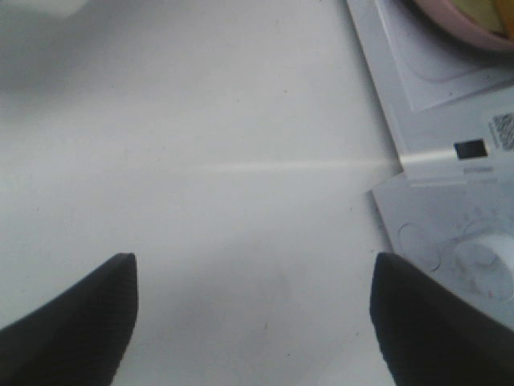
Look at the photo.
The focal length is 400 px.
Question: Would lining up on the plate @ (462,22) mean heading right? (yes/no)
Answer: Yes.

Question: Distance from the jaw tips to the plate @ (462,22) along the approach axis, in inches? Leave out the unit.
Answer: 6.6

